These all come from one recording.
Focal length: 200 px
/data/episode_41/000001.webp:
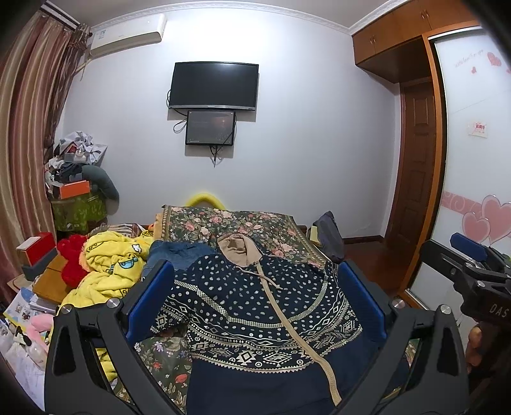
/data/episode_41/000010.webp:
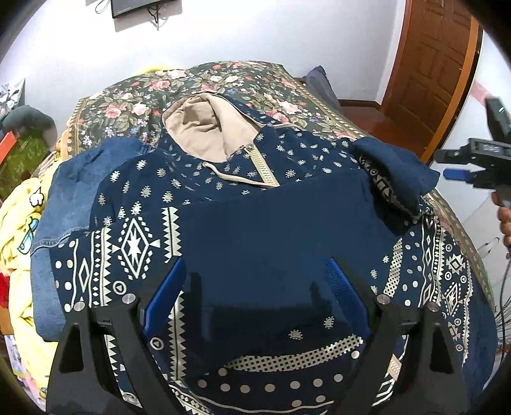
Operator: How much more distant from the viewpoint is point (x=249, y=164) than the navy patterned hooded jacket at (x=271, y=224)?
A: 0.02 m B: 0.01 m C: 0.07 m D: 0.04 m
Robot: C
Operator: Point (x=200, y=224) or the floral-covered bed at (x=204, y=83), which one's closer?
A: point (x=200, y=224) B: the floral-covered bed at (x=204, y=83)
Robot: A
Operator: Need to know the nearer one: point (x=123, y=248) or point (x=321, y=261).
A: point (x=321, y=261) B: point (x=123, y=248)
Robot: B
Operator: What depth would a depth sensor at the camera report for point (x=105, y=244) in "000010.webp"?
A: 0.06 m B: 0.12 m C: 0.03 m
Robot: B
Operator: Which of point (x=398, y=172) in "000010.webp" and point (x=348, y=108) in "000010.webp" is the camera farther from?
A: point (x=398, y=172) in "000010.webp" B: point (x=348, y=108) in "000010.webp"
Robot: B
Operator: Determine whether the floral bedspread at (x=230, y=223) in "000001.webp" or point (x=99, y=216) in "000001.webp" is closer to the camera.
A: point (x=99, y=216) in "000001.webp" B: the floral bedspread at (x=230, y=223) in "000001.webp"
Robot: B
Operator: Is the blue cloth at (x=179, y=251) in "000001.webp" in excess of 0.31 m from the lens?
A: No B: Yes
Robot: B
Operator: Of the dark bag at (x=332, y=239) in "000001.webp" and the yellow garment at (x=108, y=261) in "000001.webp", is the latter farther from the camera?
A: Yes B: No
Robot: B
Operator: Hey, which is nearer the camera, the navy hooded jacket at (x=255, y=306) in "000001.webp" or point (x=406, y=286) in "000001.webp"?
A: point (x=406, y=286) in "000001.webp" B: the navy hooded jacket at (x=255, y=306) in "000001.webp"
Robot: B
